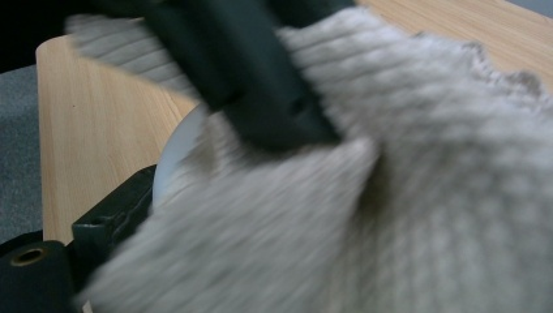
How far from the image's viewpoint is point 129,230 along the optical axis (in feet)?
0.24

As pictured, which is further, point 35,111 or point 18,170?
point 35,111

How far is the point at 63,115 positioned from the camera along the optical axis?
10.54 inches

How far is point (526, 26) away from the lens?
35.4cm

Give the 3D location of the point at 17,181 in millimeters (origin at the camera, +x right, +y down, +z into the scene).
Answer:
(-917, 88, 1000)

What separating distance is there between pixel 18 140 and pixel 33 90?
0.33m

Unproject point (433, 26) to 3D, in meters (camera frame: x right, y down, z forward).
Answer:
(0.203, -0.167, 0.359)

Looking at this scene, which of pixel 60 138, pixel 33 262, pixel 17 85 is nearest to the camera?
pixel 33 262

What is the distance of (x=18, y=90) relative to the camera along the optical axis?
131.6cm

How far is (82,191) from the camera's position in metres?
0.21

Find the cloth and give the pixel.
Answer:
(423,196)

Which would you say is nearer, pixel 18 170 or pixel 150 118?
pixel 150 118

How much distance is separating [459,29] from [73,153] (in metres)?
0.45

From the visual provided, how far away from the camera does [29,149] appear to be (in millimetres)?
1096

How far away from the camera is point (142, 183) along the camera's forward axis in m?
0.09

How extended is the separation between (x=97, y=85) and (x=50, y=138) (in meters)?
0.08

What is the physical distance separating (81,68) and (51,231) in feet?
0.67

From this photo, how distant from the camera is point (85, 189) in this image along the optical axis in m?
0.21
